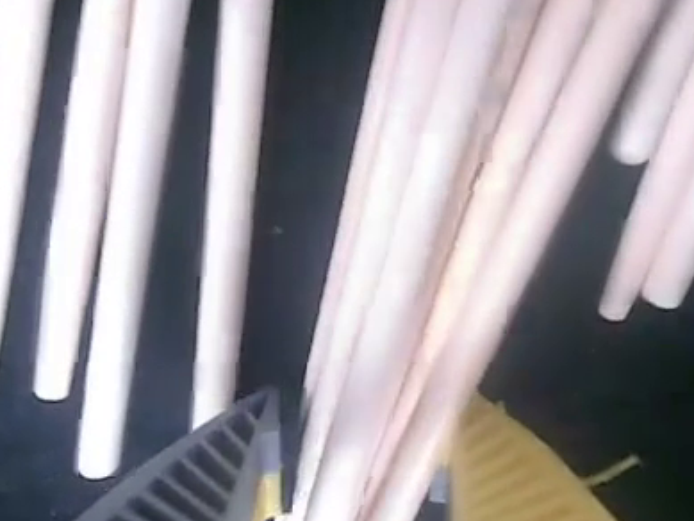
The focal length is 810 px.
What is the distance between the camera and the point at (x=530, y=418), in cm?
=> Approximately 12.6cm.
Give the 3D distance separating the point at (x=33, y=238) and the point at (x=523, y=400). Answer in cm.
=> Approximately 7.8cm.
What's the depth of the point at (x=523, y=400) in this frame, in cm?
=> Approximately 12.6cm.
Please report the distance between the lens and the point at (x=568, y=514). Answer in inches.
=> Approximately 3.8in.
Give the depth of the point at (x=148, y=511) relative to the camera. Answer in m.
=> Approximately 0.098m.
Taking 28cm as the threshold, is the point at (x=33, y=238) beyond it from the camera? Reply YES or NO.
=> NO.
